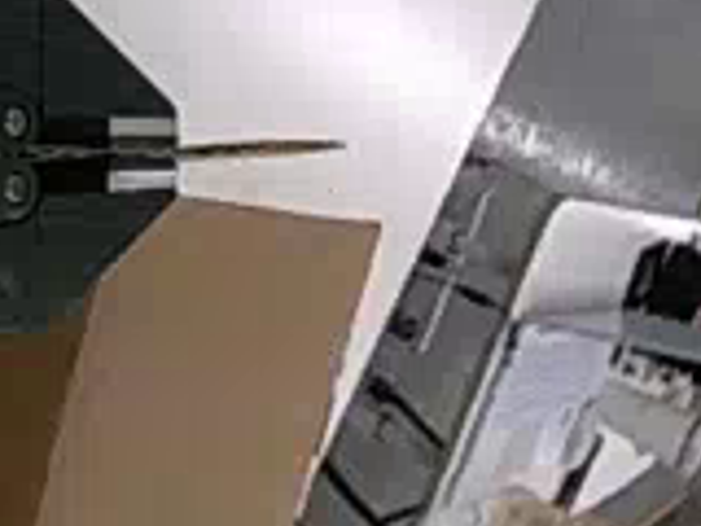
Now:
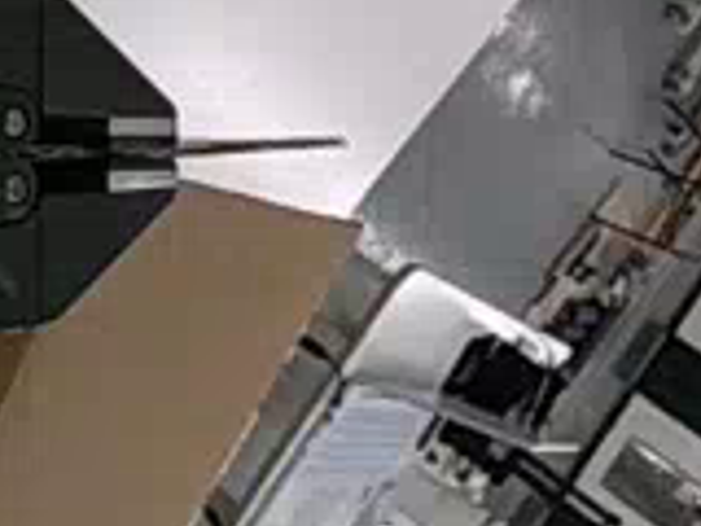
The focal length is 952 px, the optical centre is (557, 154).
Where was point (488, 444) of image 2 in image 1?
[679, 358]
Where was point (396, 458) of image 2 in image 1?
[588, 383]
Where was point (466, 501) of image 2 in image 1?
[671, 407]
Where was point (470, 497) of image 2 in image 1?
[676, 400]
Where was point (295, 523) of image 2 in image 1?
[503, 458]
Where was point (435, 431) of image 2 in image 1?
[625, 348]
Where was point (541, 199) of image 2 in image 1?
[699, 79]
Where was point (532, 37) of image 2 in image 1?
out of view
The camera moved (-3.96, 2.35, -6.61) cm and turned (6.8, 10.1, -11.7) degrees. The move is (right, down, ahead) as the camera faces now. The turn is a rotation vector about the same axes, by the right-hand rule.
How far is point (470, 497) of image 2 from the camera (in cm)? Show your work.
Match in image 1: (676, 400)
Lens distortion: small
With the camera's turn undone = (676, 400) rotated by (-6.8, -10.1, 11.7) degrees = (444, 527)
Shift in y = 527 - 497 = 30 px
Pixels from centre = 527 - 154 = 373 px
Depth = (focal length * move down - pixels from centre * move ahead) / shift = (952 * 2.35 - 373 * (-6.61)) / 30 = (2237.2 - (-2465.53)) / 30 = 4702.73 / 30 = 156.8 cm
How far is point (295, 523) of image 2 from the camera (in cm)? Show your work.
Match in image 1: (503, 458)
Lens distortion: small
With the camera's turn undone = (503, 458) rotated by (-6.8, -10.1, 11.7) degrees = (247, 563)
Shift in x = 247 - 295 = -48 px
Pixels from centre = 247 - 557 = -310 px
Depth = (focal length * move right - pixels from centre * move ahead) / shift = (952 * (-3.96) - (-310) * (-6.61)) / (-48) = (-3769.92 - 2049.1) / (-48) = -5819.02 / (-48) = 121.2 cm
